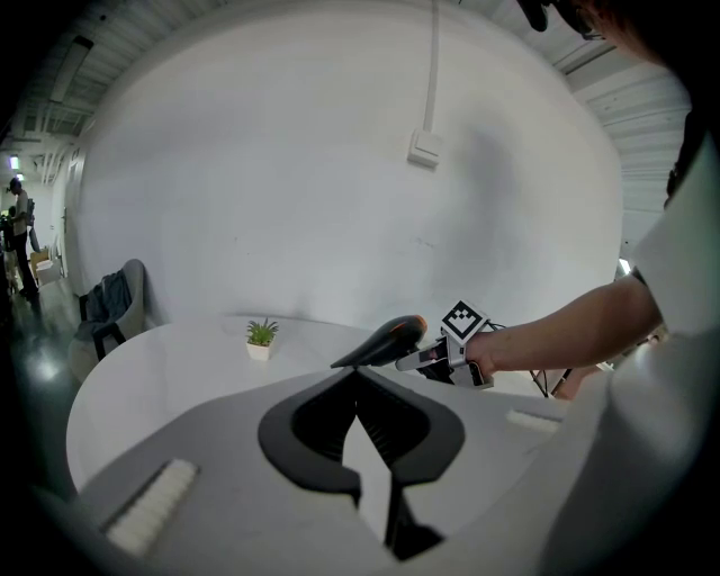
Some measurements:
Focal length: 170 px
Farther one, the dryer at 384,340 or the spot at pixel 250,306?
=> The spot at pixel 250,306
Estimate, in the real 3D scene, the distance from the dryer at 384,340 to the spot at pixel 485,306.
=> 18.4 inches
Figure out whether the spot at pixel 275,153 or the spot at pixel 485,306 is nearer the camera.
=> The spot at pixel 275,153
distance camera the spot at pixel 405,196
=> 17.3 inches
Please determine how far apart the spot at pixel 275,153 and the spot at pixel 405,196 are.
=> 16.0 inches
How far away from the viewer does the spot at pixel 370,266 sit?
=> 19.5 inches
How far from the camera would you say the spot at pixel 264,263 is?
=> 19.3 inches
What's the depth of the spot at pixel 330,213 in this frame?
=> 17.8 inches
